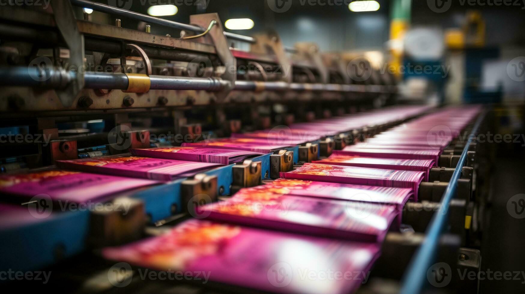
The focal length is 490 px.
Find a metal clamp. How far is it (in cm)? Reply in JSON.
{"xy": [117, 223], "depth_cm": 54.6}
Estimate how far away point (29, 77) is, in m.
0.729
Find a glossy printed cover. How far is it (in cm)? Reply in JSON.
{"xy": [307, 216], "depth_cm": 61.3}
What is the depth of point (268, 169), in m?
0.908
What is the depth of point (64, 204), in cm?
58.4
